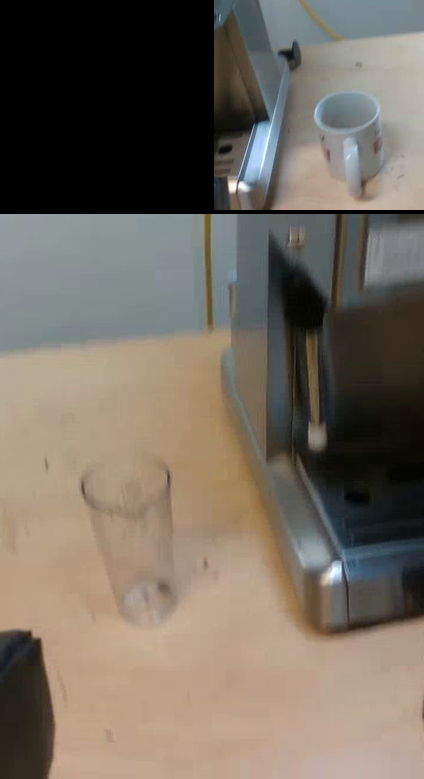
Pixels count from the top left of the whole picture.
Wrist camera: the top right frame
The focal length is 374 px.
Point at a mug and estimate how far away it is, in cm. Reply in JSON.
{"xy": [350, 131], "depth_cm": 42.9}
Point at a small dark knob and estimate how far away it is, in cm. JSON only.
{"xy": [292, 54], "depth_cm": 72.1}
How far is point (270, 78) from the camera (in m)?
0.562
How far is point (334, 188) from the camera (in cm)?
48.7
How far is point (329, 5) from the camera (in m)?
1.273
